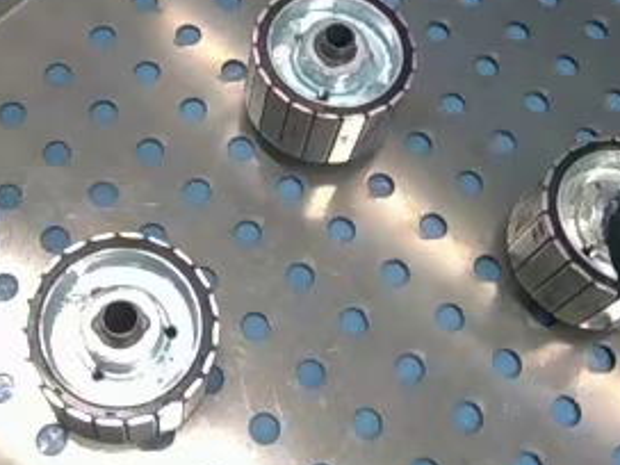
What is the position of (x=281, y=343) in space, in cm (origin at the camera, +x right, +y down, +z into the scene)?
(-0.7, 2.5, 21.6)

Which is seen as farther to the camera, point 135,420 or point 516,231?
point 516,231

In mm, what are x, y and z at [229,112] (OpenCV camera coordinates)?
(-21, -31, 233)

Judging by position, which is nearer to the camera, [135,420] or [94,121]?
[135,420]

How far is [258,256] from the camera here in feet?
0.73

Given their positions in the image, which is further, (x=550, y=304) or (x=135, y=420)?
(x=550, y=304)

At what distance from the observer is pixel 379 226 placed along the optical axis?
231 mm

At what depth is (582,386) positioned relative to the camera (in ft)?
0.74

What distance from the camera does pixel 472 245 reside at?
0.770ft

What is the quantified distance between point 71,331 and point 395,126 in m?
0.10

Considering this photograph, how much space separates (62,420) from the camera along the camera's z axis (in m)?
0.20

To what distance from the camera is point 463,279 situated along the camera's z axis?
231 millimetres

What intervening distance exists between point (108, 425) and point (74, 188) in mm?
63

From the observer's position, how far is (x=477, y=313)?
0.23 m

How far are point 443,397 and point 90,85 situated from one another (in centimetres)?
11.5

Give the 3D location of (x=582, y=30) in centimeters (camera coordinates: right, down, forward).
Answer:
(7.8, -5.8, 26.5)

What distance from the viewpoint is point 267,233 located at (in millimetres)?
224

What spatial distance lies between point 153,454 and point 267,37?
0.10 m

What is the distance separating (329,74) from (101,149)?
0.06m

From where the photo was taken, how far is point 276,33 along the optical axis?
216 millimetres

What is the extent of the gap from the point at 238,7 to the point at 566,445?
13.6cm
